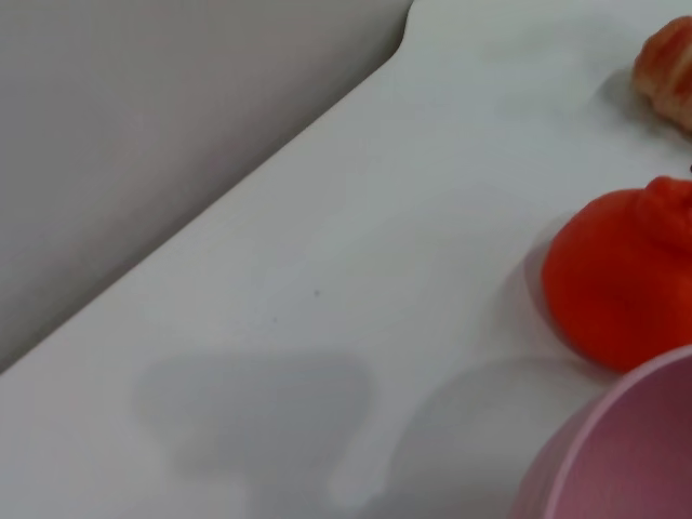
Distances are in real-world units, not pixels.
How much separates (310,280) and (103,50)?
0.136 meters

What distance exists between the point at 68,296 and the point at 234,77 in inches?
5.59

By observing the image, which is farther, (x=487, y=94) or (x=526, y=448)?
(x=487, y=94)

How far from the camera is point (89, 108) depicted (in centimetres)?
28.1

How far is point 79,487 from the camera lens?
10.86 inches

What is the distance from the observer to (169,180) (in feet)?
1.145

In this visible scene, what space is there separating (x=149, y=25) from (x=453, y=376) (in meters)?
0.200

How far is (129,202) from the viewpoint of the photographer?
0.336 metres

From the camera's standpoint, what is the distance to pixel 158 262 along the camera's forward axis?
33.3 centimetres

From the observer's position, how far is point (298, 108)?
1.310 ft

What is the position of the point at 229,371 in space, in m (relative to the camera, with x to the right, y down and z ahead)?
(-0.049, 0.050, 0.299)

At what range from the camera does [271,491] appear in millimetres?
272

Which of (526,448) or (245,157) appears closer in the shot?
(526,448)

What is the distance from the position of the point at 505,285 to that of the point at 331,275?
84 millimetres

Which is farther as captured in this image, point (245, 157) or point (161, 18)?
point (245, 157)

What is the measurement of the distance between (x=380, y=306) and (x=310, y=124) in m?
0.125

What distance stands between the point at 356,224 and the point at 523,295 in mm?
90

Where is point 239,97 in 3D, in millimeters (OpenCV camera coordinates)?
(-53, -88, 352)

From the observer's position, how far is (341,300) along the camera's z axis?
0.315 metres

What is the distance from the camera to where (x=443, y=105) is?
377 millimetres

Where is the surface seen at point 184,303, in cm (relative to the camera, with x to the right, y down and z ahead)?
(-7.5, 2.0, 31.8)
